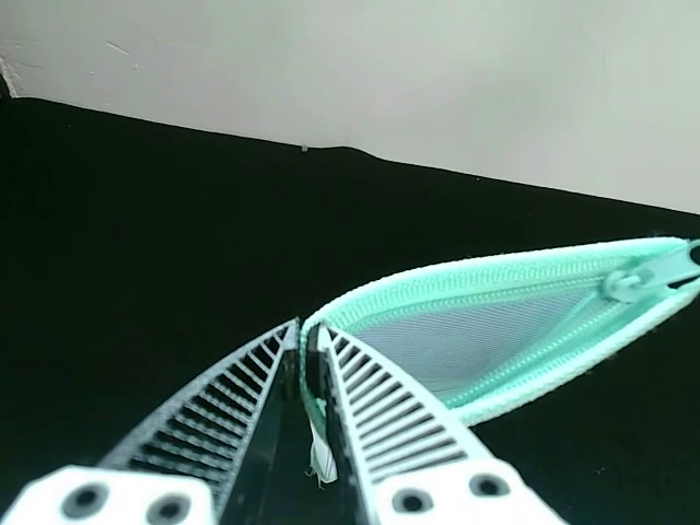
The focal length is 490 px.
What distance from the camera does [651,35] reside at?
0.36 metres

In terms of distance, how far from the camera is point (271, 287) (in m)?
0.39

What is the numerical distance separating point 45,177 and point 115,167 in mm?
67

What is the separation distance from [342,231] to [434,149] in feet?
0.41

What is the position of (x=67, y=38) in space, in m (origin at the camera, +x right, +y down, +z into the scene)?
(-0.269, -0.214, 0.470)

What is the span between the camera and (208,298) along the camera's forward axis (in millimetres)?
381

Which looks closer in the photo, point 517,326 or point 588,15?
point 517,326

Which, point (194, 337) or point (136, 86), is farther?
point (136, 86)

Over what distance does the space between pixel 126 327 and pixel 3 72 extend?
350 millimetres

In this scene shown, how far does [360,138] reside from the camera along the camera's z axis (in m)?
0.48

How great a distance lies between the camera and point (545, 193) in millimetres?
484

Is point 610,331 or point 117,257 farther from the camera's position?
point 117,257

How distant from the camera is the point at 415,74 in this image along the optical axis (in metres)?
0.42

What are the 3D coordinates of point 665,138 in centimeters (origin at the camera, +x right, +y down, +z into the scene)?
(26.7, -10.6, 42.0)

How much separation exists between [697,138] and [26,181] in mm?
617

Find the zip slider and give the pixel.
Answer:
(623, 287)

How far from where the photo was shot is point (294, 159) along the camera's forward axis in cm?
50.8

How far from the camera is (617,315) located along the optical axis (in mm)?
200
